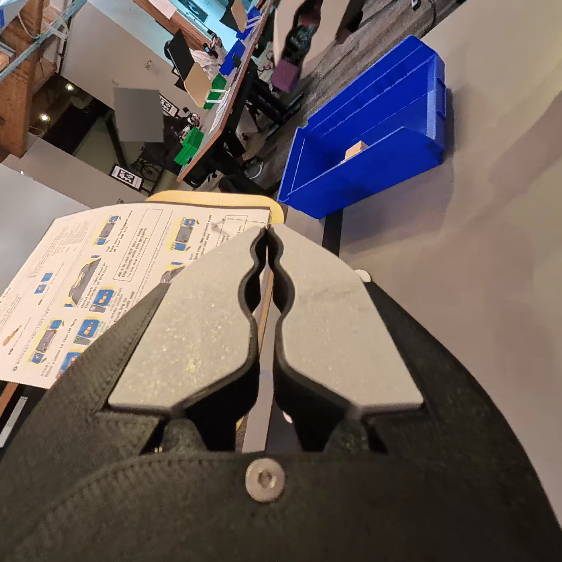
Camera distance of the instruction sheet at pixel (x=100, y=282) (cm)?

43.6 cm.

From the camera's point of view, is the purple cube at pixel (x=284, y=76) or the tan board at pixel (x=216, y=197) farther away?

The tan board.

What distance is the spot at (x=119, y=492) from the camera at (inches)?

1.9 in.

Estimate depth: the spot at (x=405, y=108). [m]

0.596 m.

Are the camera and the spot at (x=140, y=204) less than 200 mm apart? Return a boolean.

False

